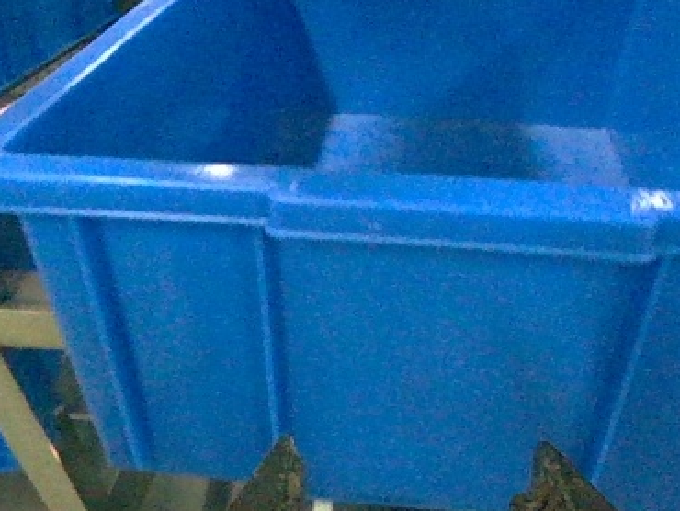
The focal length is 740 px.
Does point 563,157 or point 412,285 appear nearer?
point 412,285

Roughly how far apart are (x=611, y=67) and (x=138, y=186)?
0.55 m

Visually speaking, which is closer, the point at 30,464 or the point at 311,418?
the point at 311,418

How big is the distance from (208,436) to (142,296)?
0.08 metres

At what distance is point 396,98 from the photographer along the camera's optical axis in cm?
72.4

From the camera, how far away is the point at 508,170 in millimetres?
652

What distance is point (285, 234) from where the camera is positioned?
24.1 centimetres

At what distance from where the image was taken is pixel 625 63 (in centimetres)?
65.6

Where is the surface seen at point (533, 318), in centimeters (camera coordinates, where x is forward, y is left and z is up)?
(26.4, -7.0, -2.3)

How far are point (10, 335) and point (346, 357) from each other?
30.8 cm

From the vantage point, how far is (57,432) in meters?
0.64

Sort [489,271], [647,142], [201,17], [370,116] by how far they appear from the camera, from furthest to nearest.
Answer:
[370,116], [647,142], [201,17], [489,271]

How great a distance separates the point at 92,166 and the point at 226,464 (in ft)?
0.51

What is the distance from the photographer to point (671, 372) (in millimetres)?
272

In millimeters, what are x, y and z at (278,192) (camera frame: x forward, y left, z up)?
(240, 19, 20)

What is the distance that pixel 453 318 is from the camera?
26.9 cm

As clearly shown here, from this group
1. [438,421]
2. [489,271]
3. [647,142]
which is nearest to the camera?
[489,271]

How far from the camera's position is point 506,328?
26.9 cm

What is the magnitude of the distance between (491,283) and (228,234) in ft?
0.30

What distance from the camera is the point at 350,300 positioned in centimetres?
27.0

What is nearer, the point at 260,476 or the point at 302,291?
the point at 260,476

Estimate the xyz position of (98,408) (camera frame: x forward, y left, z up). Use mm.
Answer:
(337, 111, -71)

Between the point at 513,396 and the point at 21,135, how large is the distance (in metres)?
0.21
